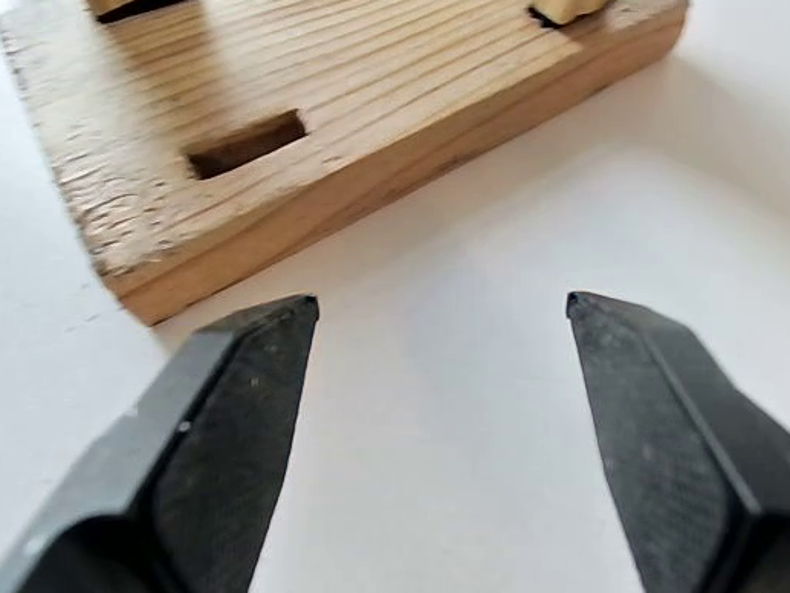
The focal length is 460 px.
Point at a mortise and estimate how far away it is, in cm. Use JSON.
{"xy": [211, 159], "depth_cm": 13.5}
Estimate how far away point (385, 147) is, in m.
0.14
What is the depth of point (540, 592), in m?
0.10
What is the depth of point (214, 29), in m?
0.16
